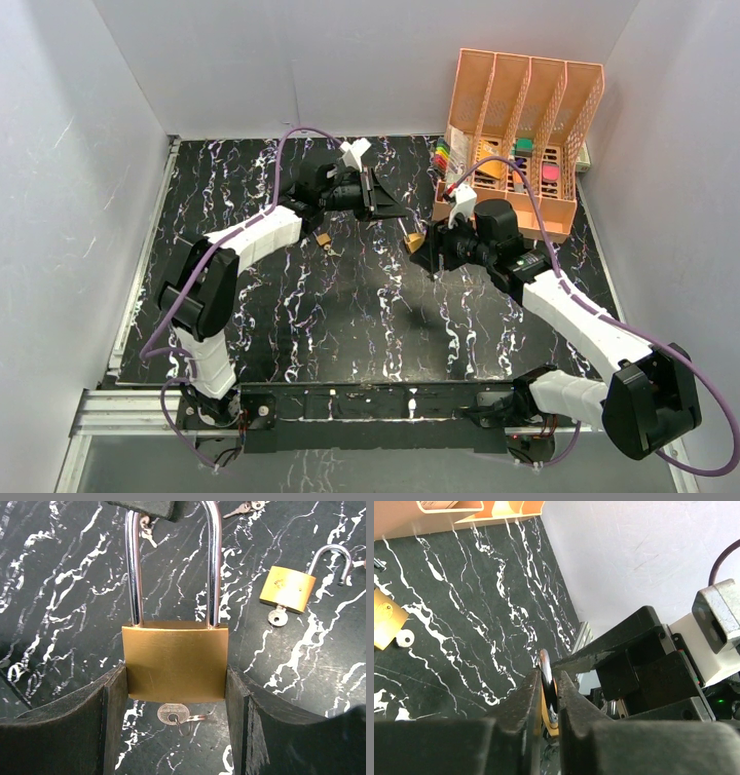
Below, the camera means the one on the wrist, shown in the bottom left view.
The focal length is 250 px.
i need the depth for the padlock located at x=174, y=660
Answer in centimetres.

13.3 cm

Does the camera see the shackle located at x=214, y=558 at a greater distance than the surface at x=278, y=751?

yes

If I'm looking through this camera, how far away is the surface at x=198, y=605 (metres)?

0.308 m

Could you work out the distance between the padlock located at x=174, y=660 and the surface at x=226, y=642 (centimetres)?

2.9 cm

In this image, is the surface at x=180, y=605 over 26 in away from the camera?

no

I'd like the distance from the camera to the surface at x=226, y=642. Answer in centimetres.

13.1 cm

